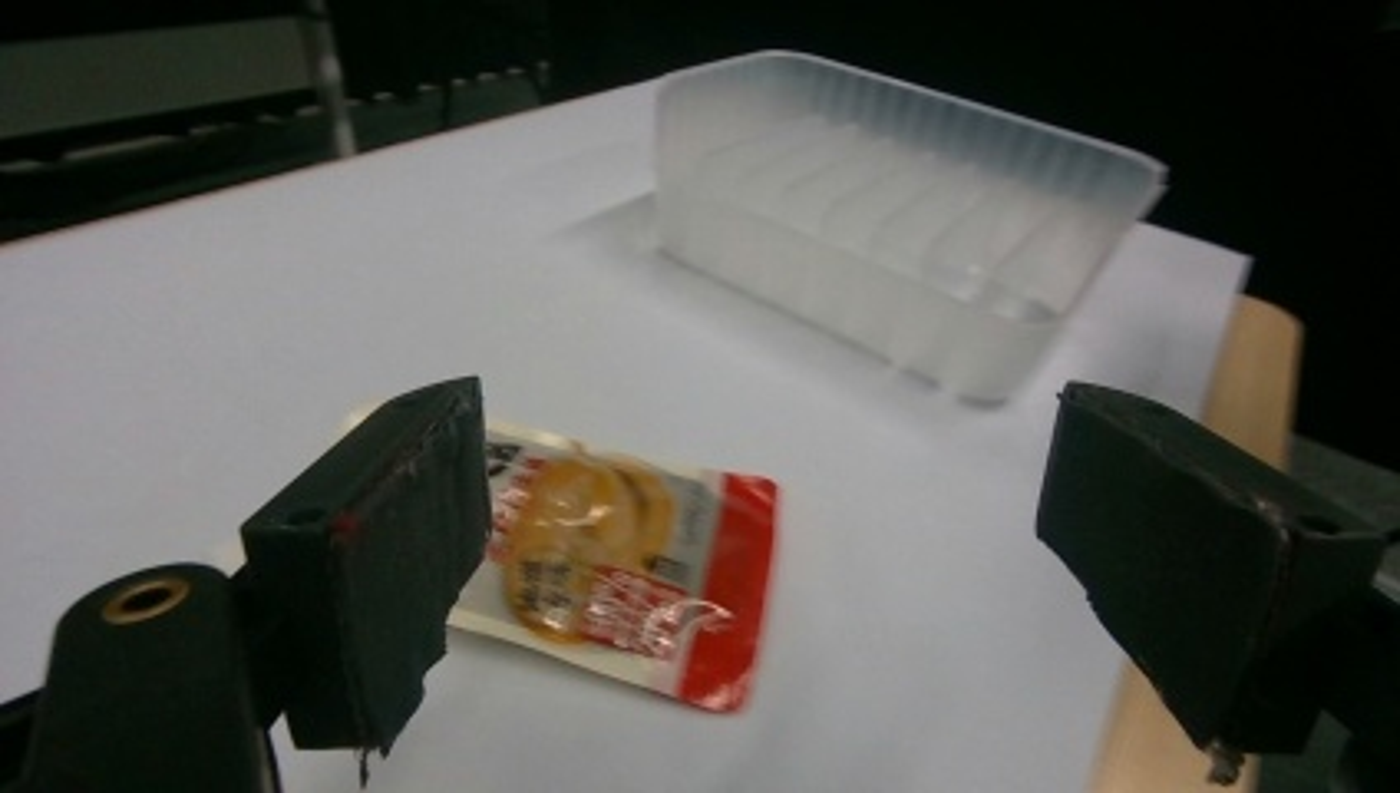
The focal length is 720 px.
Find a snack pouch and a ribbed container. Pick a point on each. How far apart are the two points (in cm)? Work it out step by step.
Snack pouch: pixel (619, 583), depth ≈ 22.4 cm
Ribbed container: pixel (906, 213), depth ≈ 43.7 cm
Gap in the image plane ≈ 22.8 cm
Depth gap = 43.7 - 22.4 = 21.3 cm
Straight-line distance = √(gap in the image plane² + depth gap²) = √(22.8² + 21.3²) = 31.2 cm
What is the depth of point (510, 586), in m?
0.219
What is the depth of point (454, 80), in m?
2.334
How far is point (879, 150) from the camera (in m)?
0.438
